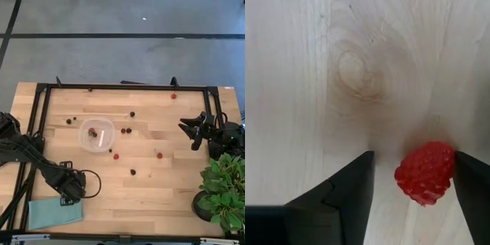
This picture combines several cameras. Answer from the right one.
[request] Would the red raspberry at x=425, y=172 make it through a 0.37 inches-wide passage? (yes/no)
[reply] no
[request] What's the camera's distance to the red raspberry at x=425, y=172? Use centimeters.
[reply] 9.8 centimeters, roughly.
